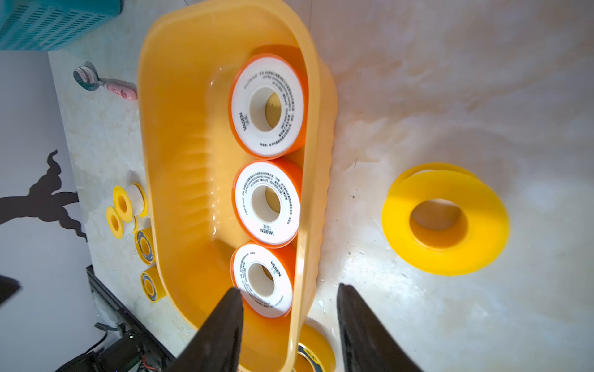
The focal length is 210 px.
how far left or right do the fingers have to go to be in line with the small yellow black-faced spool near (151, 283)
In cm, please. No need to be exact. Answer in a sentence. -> The side-to-side move that centers the gripper on the small yellow black-faced spool near (151, 283) is 24 centimeters to the left.
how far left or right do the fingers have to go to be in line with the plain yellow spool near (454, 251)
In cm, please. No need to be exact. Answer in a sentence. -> The side-to-side move that centers the gripper on the plain yellow spool near (454, 251) is 9 centimeters to the right.
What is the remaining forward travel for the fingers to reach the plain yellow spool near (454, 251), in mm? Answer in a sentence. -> To be level with the plain yellow spool near (454, 251), the gripper must still advance 25 millimeters.
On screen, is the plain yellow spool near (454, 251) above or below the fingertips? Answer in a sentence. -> The plain yellow spool near (454, 251) appears above the fingertips in the image.
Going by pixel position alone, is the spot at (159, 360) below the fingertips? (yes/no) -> Yes.
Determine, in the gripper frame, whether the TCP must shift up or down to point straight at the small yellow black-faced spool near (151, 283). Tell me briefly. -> Move the gripper down.
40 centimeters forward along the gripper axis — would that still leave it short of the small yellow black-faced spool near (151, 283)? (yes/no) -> no
